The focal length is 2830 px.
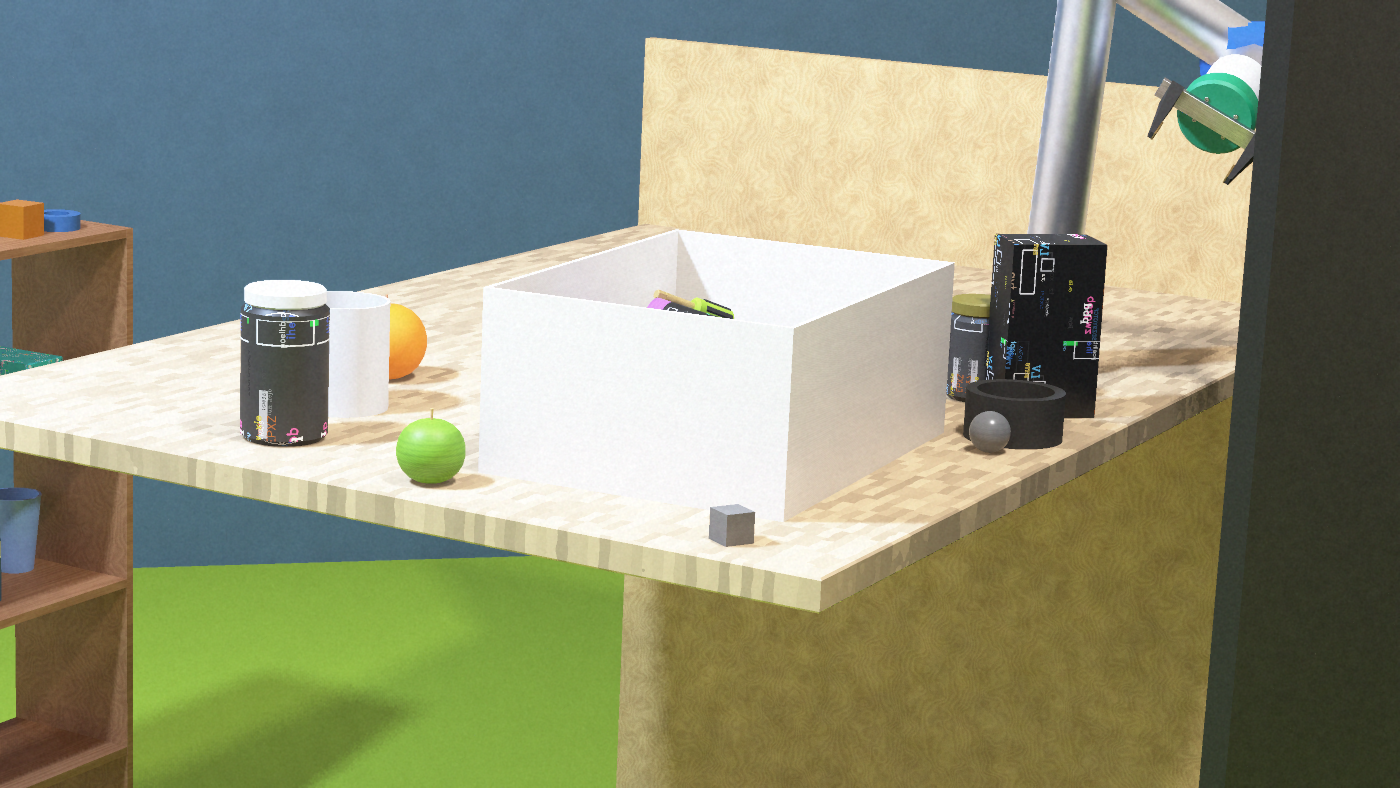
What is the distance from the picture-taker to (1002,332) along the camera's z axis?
285.2 centimetres

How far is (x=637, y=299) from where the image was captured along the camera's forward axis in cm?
279.8

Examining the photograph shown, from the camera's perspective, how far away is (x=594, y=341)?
97.52 inches

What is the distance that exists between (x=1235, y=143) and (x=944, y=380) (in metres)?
0.402

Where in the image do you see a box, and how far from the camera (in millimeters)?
[1048, 314], 2841 millimeters

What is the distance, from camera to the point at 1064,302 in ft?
9.325

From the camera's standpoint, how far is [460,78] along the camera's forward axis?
528.5cm

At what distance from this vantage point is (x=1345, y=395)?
7.394 ft

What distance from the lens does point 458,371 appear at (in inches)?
116.66

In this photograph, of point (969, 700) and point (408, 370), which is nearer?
point (408, 370)

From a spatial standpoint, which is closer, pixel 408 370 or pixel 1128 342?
pixel 408 370

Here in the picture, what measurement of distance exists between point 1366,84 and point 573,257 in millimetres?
1635

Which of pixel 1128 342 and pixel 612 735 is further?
pixel 612 735

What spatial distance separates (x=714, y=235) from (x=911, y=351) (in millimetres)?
283

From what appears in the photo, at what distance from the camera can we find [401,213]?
5.314 meters

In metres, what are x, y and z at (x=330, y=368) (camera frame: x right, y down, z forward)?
(-0.356, -0.025, 2.726)

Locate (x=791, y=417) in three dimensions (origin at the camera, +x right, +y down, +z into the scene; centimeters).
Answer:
(7.8, 2.0, 241.6)

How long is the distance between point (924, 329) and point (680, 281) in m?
0.299
